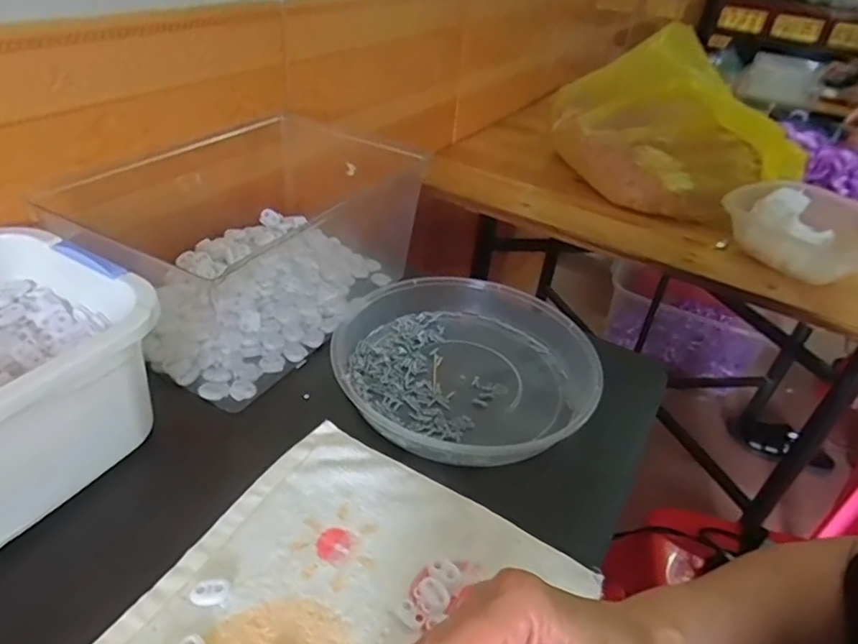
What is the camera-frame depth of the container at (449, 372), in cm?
51.4
